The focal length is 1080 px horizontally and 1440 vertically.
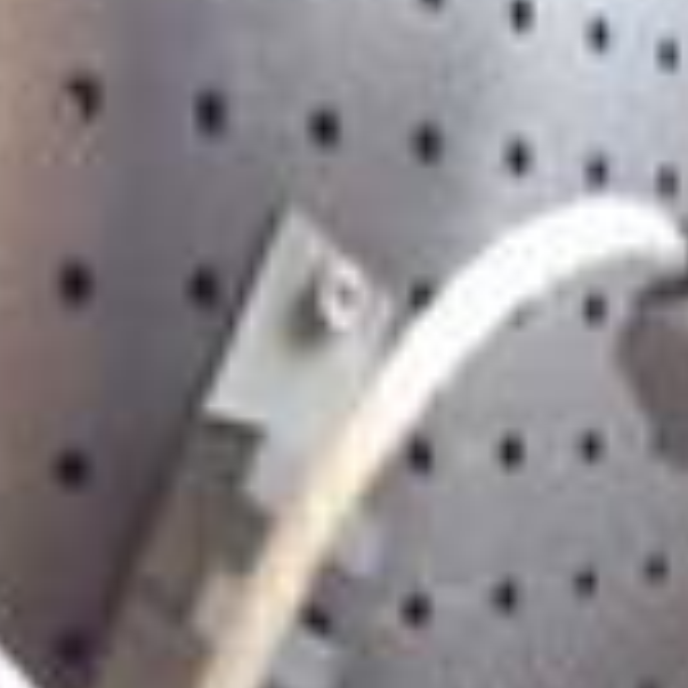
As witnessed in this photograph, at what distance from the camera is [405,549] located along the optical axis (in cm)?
21.8

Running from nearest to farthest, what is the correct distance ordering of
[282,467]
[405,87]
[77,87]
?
1. [282,467]
2. [77,87]
3. [405,87]

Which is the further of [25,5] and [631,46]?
[631,46]

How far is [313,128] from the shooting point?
0.727 ft

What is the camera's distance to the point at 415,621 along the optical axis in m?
0.225

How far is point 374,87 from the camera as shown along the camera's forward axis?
0.695 feet

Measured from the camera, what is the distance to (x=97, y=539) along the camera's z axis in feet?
0.605

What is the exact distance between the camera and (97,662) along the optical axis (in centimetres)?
18.3

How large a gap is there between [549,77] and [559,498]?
0.071 metres

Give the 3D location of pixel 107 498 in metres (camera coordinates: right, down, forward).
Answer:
(-0.041, 0.020, 0.185)

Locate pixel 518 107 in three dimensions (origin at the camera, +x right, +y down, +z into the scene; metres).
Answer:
(0.038, -0.039, 0.231)

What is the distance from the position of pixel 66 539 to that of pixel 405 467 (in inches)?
2.80

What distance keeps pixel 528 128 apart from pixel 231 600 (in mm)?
109

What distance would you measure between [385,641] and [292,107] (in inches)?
3.23

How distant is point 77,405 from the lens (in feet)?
0.598

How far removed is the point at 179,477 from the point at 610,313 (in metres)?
0.111

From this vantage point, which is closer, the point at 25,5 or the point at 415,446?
the point at 25,5

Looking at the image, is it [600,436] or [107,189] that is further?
[600,436]

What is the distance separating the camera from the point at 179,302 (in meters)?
0.192

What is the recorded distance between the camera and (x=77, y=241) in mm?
181

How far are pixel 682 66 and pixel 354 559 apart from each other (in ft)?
0.460

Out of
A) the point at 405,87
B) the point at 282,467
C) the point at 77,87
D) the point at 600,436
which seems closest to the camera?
the point at 282,467

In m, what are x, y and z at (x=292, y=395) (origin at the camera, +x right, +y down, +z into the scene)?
(-0.009, 0.007, 0.200)
